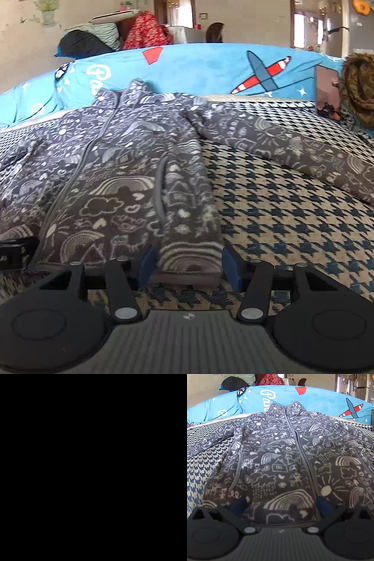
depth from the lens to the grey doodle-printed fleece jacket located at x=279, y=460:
21 cm
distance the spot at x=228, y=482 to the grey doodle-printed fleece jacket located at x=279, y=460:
10 cm
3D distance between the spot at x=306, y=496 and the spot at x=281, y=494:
4 cm
